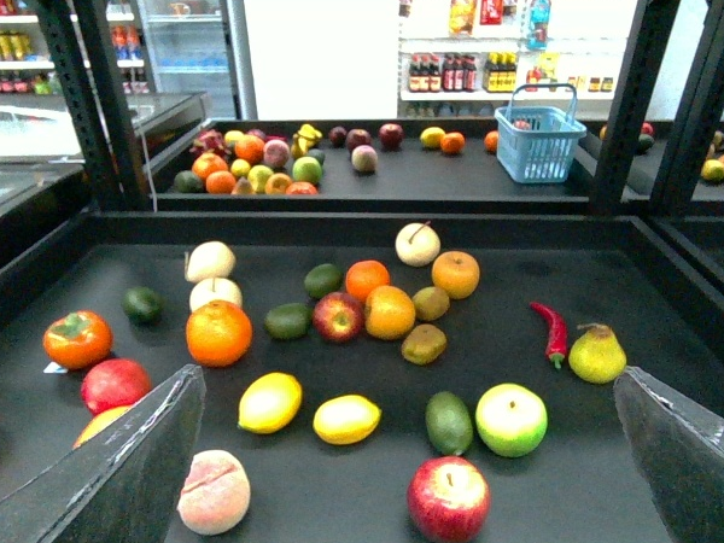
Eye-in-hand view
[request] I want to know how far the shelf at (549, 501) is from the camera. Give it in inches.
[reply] It's roughly 20.7 in from the lens.
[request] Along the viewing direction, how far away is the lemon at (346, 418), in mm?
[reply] About 583 mm.
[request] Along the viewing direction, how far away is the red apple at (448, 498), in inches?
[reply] 18.3 in, roughly.
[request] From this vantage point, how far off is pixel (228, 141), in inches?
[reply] Pixel (228, 141) sits about 67.5 in away.
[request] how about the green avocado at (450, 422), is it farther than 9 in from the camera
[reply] yes
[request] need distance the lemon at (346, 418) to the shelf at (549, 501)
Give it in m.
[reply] About 0.247 m.
